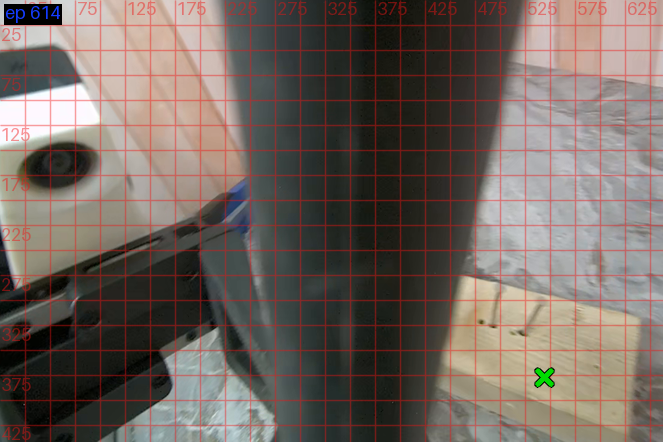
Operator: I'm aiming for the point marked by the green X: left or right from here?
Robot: Right
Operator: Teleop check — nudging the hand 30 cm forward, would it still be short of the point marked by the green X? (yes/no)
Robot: No
